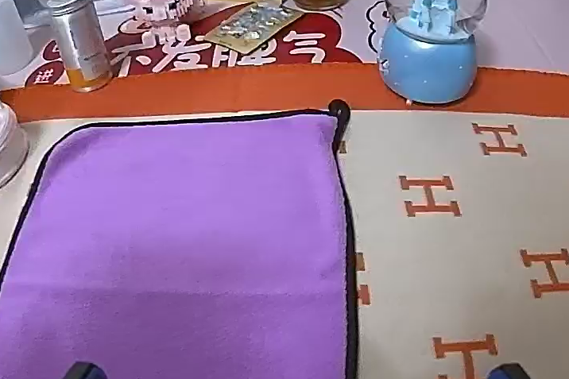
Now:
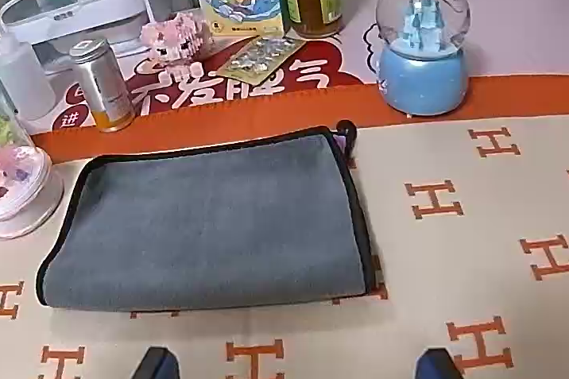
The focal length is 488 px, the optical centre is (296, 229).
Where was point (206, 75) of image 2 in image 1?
[192, 39]
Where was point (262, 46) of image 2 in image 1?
[256, 13]
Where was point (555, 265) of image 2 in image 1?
[556, 282]
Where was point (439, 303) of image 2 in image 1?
[427, 315]
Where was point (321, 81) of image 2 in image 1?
[316, 55]
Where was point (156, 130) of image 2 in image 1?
[133, 94]
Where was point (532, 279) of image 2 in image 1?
[530, 295]
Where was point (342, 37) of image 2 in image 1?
[344, 12]
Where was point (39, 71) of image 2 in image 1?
[18, 23]
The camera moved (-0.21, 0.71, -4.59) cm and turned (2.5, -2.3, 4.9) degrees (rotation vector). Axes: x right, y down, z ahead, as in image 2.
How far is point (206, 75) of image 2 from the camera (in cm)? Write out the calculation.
In image 1: (192, 39)
Lens distortion: too large to triangulate
Estimated depth ≈ 61.3 cm
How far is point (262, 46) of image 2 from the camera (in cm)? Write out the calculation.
In image 1: (256, 13)
Lens distortion: too large to triangulate
Estimated depth ≈ 63.3 cm
